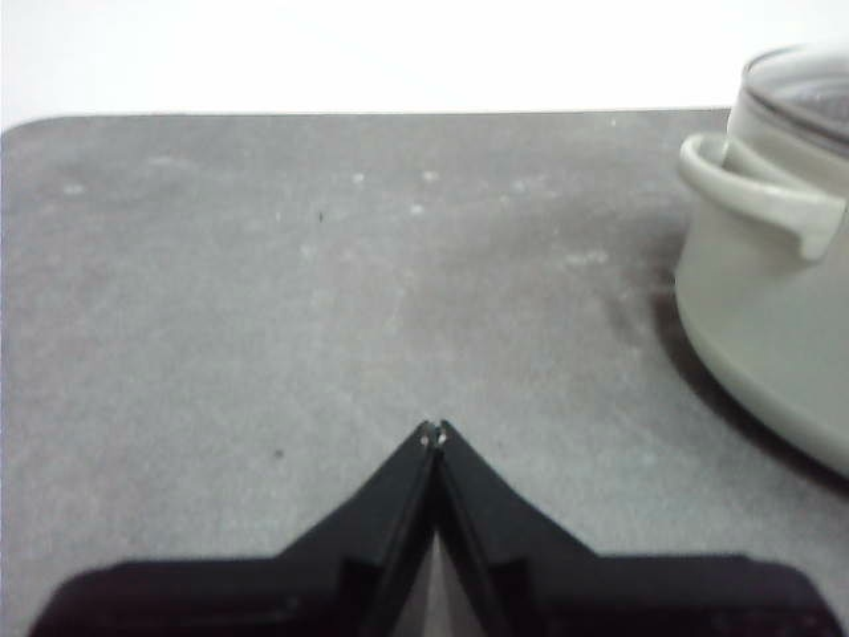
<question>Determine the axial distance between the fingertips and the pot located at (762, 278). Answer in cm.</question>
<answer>12 centimetres</answer>
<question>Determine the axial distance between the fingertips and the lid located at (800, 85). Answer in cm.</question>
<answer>23 centimetres</answer>
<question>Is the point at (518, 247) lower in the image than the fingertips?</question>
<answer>nope</answer>
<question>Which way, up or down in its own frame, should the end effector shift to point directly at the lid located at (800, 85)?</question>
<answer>up</answer>
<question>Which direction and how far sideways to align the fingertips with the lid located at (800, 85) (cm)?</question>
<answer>right by 19 centimetres</answer>
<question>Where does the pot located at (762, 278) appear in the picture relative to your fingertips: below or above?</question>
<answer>above</answer>
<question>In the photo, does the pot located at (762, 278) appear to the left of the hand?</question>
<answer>nope</answer>
